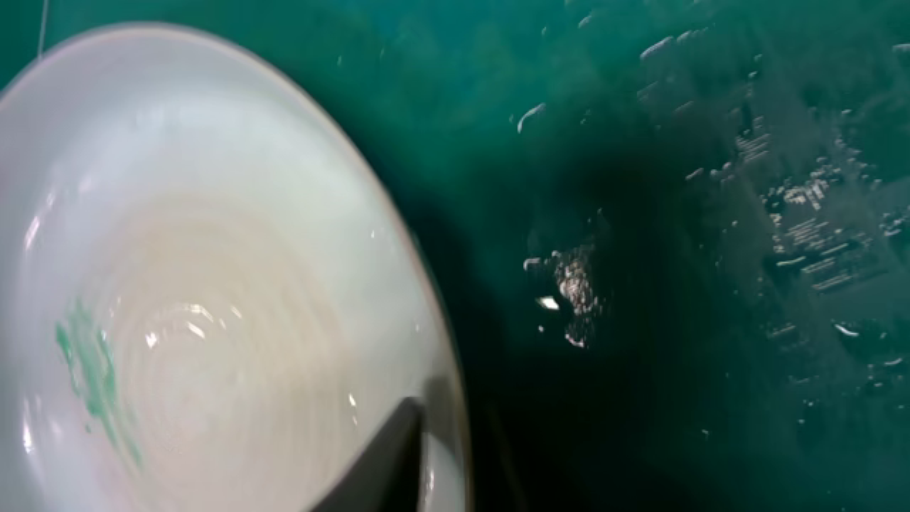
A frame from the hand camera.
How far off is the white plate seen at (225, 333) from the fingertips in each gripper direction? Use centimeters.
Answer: You'd move 6.0 cm to the left, 0.1 cm up and 3.0 cm forward.
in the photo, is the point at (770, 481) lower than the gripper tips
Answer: Yes.
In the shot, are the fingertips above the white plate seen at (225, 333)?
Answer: No.
